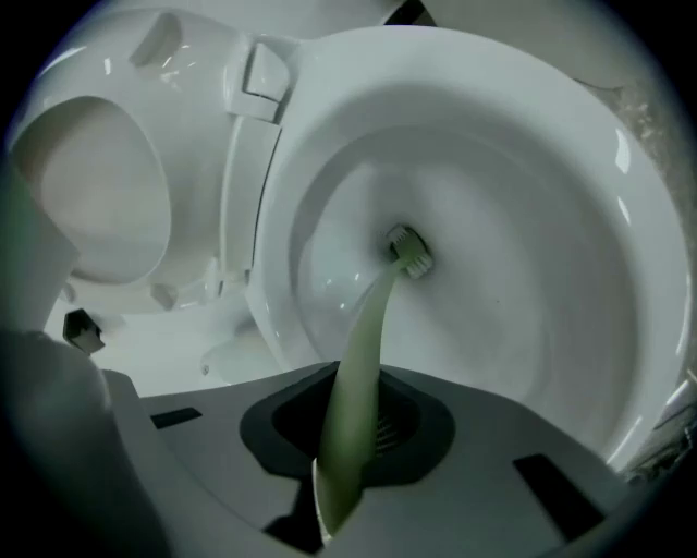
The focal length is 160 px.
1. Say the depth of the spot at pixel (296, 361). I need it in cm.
20.5 cm
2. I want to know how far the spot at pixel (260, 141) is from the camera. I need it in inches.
4.3 in
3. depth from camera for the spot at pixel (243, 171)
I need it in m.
0.119 m
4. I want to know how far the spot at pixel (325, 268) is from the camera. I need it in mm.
273 mm
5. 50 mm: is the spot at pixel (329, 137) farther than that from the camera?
Yep
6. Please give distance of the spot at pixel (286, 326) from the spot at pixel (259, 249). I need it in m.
0.109 m
